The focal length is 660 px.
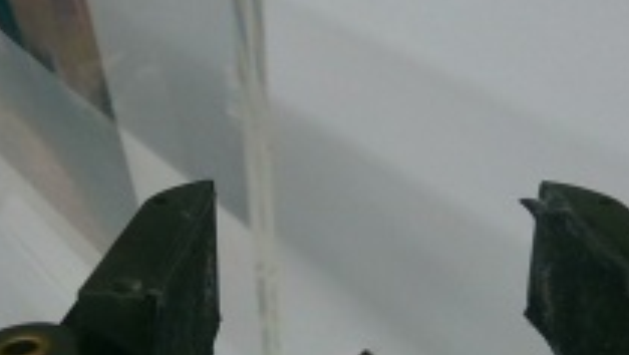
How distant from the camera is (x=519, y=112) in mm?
338

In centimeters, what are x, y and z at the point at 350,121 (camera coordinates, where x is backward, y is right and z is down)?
(-35.4, 2.0, -3.0)

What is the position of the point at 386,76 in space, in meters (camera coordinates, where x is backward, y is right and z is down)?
(-0.370, 0.041, -0.057)

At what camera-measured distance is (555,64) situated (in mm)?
354

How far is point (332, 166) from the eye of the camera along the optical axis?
0.336 meters

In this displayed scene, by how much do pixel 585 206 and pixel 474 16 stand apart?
0.319 metres

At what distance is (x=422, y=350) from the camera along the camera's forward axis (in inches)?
10.62

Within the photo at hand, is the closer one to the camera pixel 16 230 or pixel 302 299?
pixel 302 299

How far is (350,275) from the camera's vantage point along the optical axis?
0.973ft

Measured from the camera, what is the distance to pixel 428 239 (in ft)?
0.990

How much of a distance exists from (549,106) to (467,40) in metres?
0.066

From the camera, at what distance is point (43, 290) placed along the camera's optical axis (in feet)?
1.040

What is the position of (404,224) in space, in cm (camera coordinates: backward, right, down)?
(-30.8, 4.3, 2.2)

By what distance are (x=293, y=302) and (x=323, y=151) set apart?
0.087 m

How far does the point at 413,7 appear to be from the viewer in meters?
0.403

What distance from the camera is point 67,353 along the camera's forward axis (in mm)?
67

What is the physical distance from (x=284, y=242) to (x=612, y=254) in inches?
9.45

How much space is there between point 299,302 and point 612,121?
0.180 meters

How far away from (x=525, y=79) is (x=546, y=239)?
274mm
